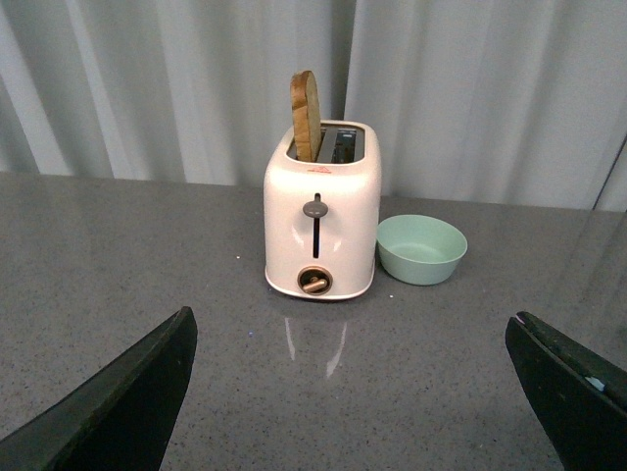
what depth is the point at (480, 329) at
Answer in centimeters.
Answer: 43.8
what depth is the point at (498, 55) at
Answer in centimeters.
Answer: 58.5
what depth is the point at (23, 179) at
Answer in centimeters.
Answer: 78.4
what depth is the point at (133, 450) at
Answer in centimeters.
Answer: 7.3
